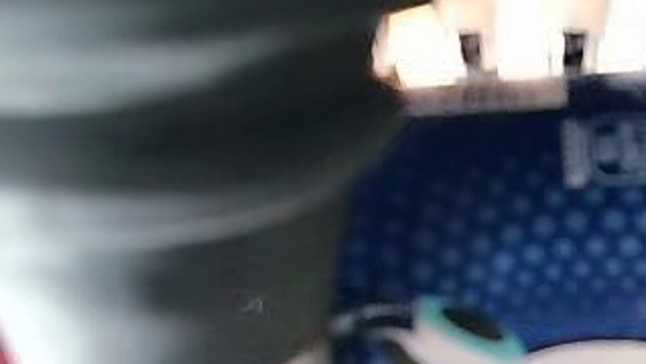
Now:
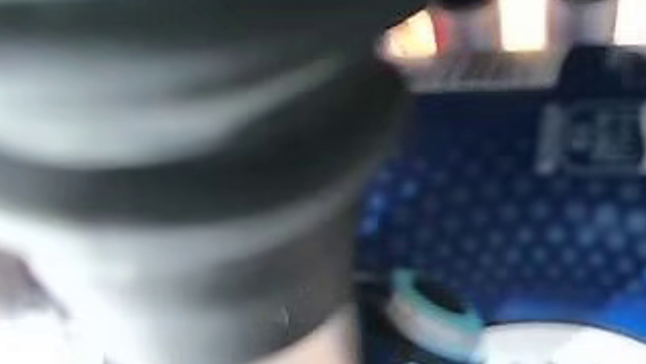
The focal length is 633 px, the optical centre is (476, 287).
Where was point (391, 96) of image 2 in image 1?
on the gripper
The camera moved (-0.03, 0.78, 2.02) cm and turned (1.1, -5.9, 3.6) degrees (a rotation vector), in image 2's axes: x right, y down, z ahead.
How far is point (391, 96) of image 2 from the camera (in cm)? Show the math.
Match in image 1: it moves with the camera, so can't triangulate
Estimated depth: about 6.0 cm
